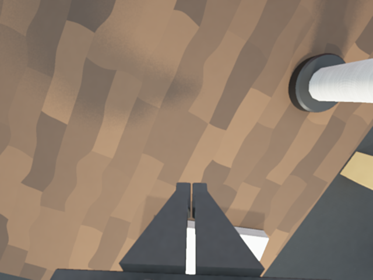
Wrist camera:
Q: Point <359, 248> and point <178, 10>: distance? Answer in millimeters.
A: ~2334mm.
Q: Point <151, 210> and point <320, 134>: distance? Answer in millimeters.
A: ~348mm.
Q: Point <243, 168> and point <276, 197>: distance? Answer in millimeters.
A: ~99mm.
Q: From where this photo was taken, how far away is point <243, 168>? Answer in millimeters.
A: ~302mm.
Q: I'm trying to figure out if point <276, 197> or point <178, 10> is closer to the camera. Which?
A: Point <178, 10>.
